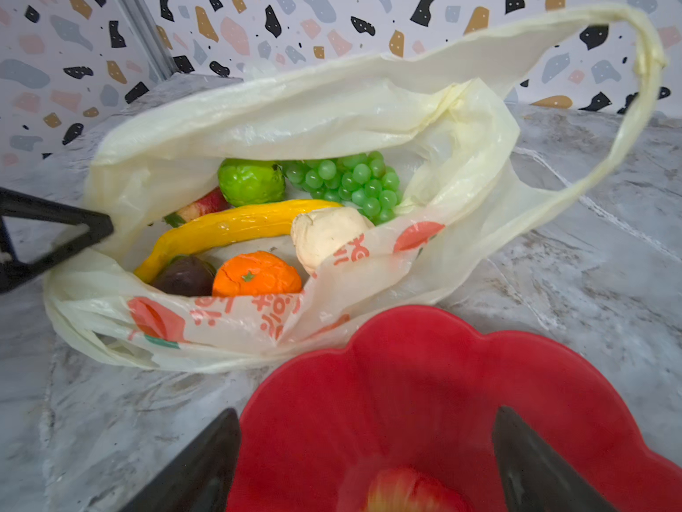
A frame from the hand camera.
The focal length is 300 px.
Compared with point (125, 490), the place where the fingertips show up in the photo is higher.
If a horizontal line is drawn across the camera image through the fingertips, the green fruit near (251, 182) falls above it.
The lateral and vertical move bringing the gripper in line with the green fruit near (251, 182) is 12.1 cm to the left and 1.3 cm up.
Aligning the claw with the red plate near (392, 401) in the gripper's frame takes 1.6 cm to the right and 8.6 cm down.
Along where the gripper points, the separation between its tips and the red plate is 7.6 cm.
